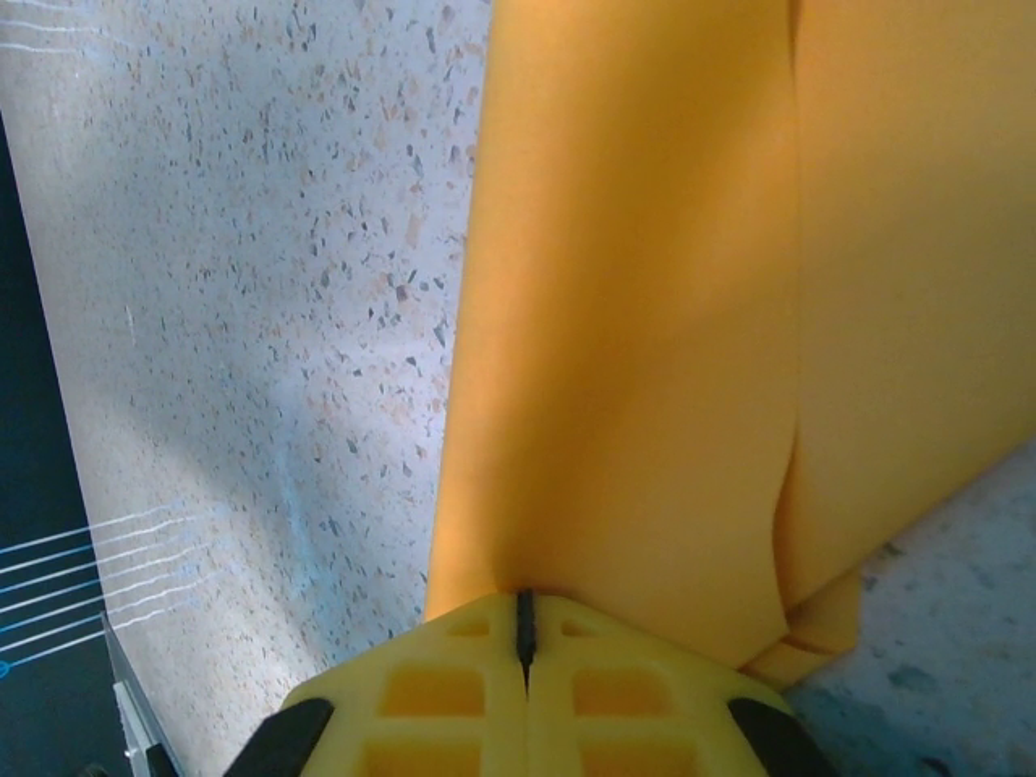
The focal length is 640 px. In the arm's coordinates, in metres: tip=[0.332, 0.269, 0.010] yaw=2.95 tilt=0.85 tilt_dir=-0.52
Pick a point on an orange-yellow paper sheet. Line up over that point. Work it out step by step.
Orange-yellow paper sheet: pixel (747, 331)
Going straight down, the gripper lands at: (546, 621)
Offset right in the image ≈ 0.031 m
Offset up in the image ≈ 0.046 m
Image right, in the arm's axes = (cos(yaw), sin(yaw)) = (cos(2.95), sin(2.95)) = (-0.982, 0.190)
Image up, in the arm's axes = (-sin(yaw), cos(yaw)) = (-0.190, -0.982)
Move = offset right · image right + offset up · image up = 0.031 · (-0.982, 0.190) + 0.046 · (-0.190, -0.982) = (-0.039, -0.039) m
Target = tip + move = (0.332, 0.269) + (-0.039, -0.039) = (0.293, 0.230) m
Distance to move = √((-0.039)² + (-0.039)²) = 0.055 m
Lined up before moving (within 0.02 m)? 0.055 ≥ 0.02, so no
